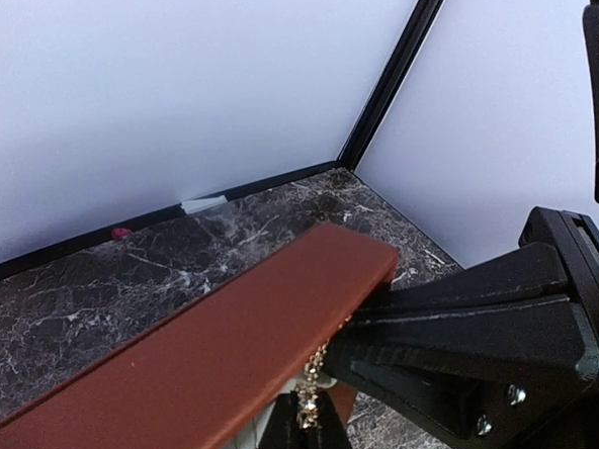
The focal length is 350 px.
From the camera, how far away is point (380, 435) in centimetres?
26.9

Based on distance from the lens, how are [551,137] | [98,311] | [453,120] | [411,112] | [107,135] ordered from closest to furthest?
[98,311] < [107,135] < [551,137] < [453,120] < [411,112]

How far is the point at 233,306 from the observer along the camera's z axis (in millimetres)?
73

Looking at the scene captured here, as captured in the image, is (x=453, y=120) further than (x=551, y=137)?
Yes

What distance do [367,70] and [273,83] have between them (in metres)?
0.206

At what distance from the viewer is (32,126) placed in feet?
0.715

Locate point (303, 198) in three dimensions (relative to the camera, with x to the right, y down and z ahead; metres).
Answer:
(0.005, -0.037, 0.497)

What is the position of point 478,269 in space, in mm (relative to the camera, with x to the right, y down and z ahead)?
(52, 13, 91)

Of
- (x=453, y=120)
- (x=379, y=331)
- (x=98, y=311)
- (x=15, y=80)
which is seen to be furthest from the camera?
(x=453, y=120)

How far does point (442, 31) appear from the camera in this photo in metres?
0.496

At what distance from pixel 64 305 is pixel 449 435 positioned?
0.981 feet

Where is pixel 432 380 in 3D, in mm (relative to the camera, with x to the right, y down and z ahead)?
(44, 52, 102)

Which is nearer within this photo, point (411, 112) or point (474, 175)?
point (474, 175)

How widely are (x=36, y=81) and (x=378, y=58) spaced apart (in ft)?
1.628

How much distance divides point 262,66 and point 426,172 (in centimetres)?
36.6

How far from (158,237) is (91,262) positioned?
7.9 centimetres

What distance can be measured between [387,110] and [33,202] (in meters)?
0.577

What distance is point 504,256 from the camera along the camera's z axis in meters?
0.091

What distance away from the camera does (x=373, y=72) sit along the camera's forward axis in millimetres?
548

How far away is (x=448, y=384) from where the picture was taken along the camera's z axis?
10.2cm

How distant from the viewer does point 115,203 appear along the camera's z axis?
0.343 metres

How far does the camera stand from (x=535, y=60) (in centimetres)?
41.0

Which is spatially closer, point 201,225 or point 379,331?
point 379,331
